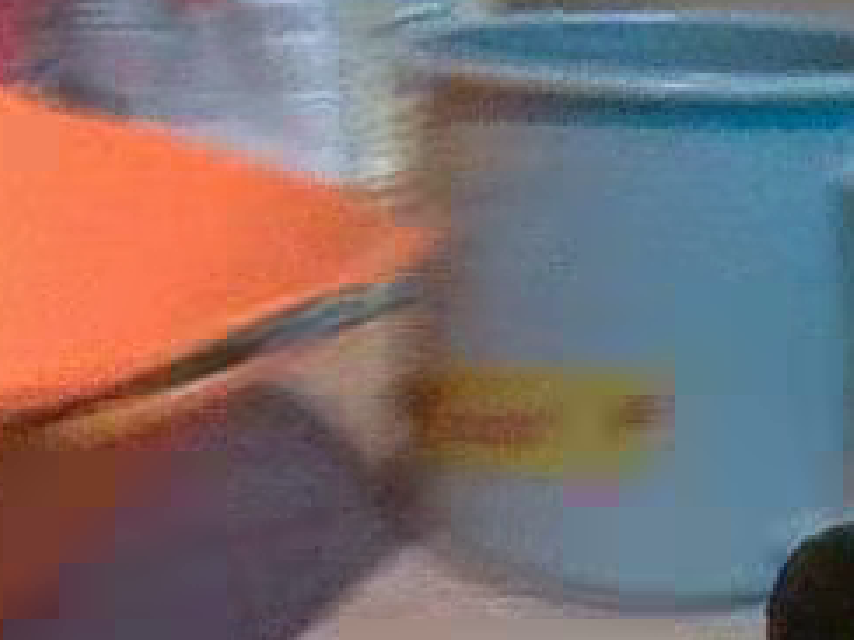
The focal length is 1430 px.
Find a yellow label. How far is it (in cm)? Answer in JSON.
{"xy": [558, 424], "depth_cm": 20.7}
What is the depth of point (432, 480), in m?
0.23
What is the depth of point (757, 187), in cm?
18.6
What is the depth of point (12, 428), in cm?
13.8
